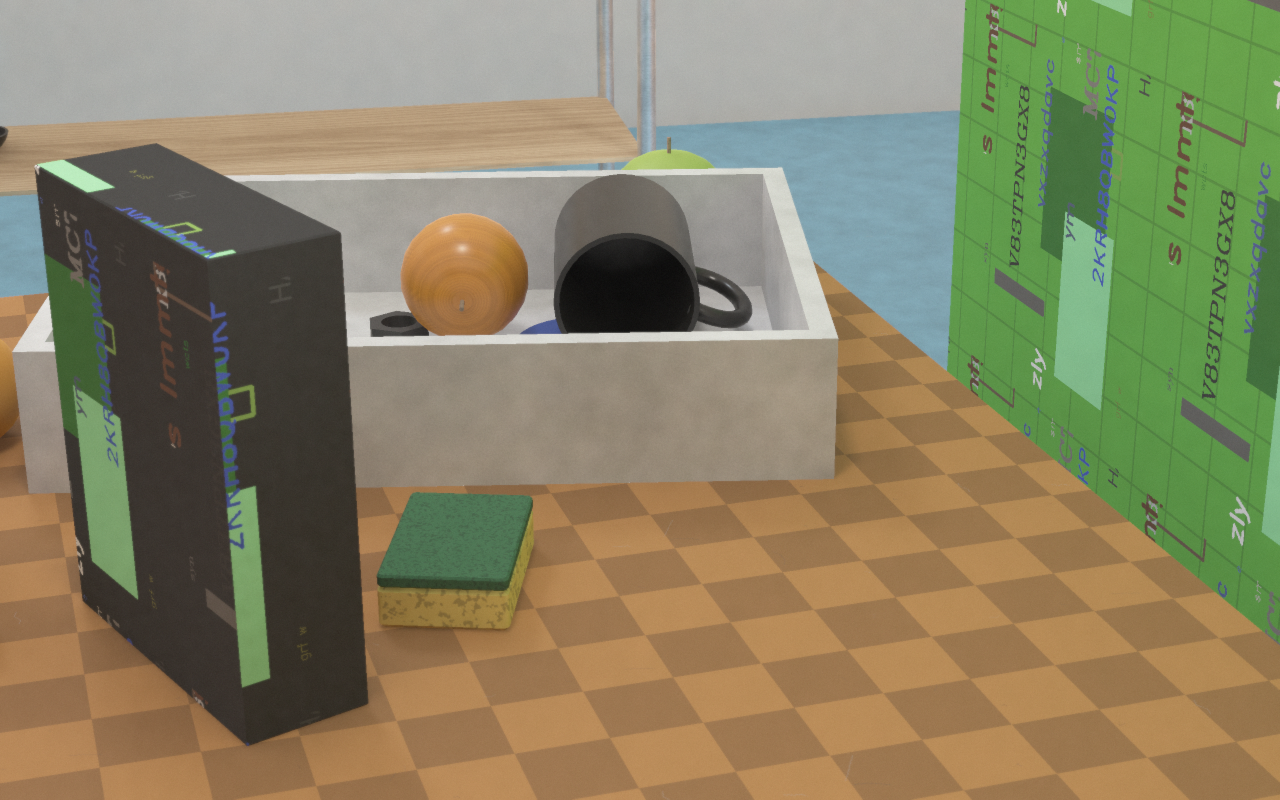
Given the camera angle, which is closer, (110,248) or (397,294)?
(110,248)

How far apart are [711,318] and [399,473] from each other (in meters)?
0.224

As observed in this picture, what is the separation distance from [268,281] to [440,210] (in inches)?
21.26

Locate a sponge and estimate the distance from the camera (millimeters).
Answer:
(456, 561), 974 millimeters

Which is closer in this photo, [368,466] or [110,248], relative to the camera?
[110,248]

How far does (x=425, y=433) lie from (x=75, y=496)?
0.630ft

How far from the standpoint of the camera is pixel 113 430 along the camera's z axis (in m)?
0.917

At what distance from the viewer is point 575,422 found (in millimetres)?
1101

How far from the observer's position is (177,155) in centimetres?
93.1

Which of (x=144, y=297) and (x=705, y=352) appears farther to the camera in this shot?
(x=705, y=352)

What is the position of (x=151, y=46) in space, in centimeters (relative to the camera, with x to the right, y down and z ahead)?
(-99.7, -72.2, 455.7)

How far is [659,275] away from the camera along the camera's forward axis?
1.333 meters

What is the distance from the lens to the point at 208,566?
0.868 m

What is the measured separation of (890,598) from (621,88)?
3851mm

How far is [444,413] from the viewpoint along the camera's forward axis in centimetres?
109.7

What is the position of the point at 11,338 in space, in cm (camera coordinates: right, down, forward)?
(-36.9, -3.6, 131.1)

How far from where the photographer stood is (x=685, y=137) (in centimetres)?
472.9

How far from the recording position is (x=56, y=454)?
1.098m
